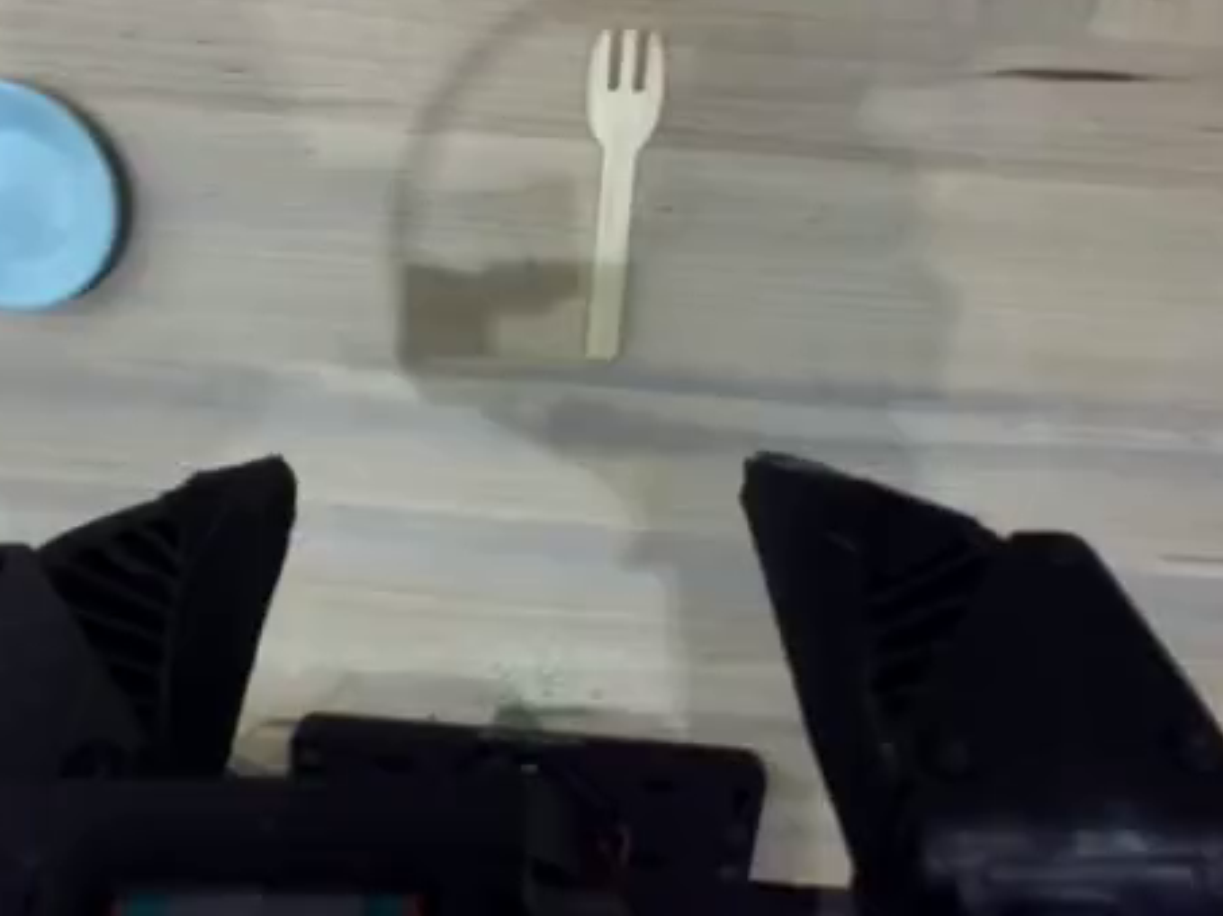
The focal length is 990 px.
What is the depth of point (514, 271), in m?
0.357
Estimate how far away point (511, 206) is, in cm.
34.9
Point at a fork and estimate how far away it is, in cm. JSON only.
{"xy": [627, 68], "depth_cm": 33.1}
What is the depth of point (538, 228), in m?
0.352
